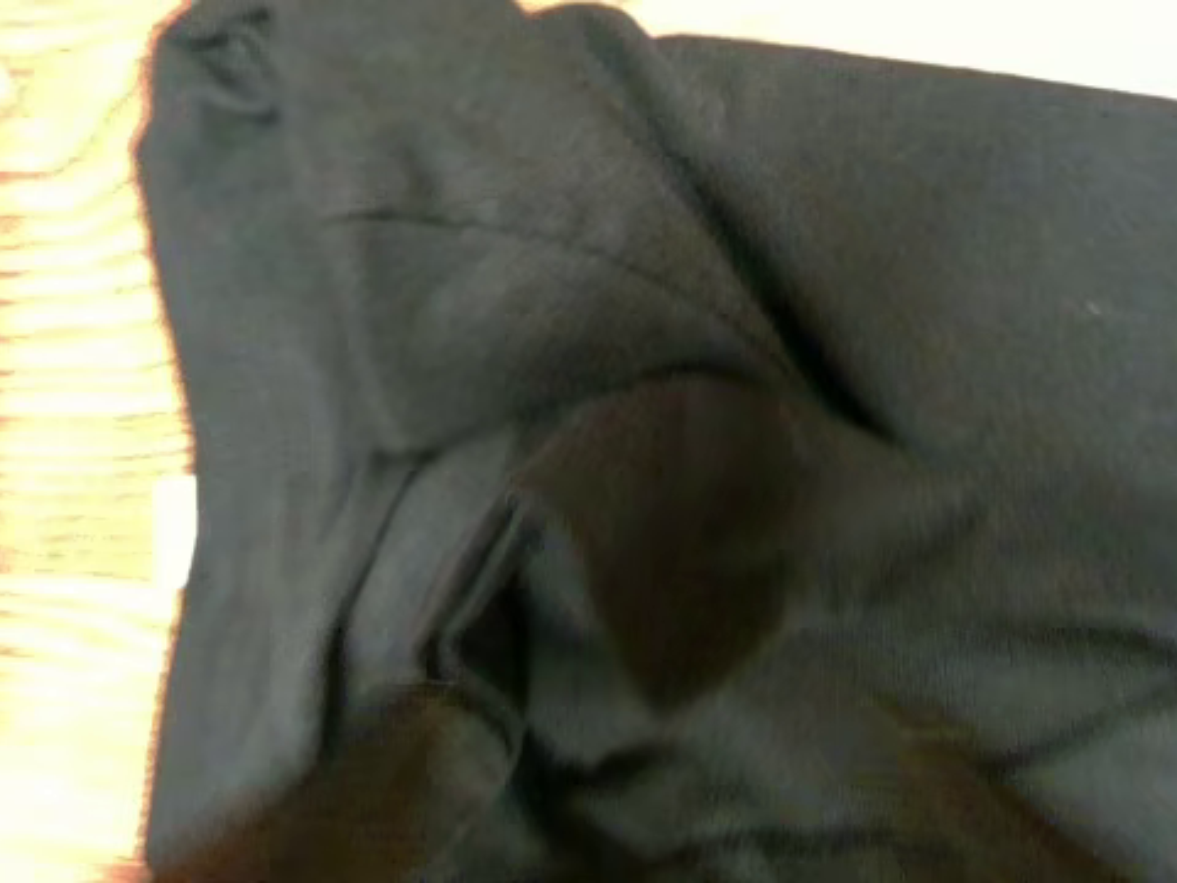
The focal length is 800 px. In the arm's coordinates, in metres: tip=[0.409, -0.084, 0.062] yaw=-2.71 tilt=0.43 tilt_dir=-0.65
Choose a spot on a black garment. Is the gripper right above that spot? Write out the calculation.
Black garment: pixel (817, 405)
Going straight down, the gripper lands at: (724, 597)
Offset right in the picture ≈ 0.016 m
Offset up in the picture ≈ 0.037 m
Picture right, in the arm's axes = (cos(yaw), sin(yaw)) = (cos(-2.71), sin(-2.71)) = (-0.908, -0.418)
Picture up, in the arm's axes = (-sin(yaw), cos(yaw)) = (0.418, -0.908)
Move = offset right * picture right + offset up * picture up = 0.016 * (-0.908, -0.418) + 0.037 * (0.418, -0.908) = (0.001, -0.040) m
Target = tip + move = (0.409, -0.084) + (0.001, -0.040) = (0.410, -0.124) m
Length of the move = sqrt(0.001^2 + (-0.040)^2) = 0.040 m
Lined up (within 0.02 m)? 0.040 >= 0.02, so no
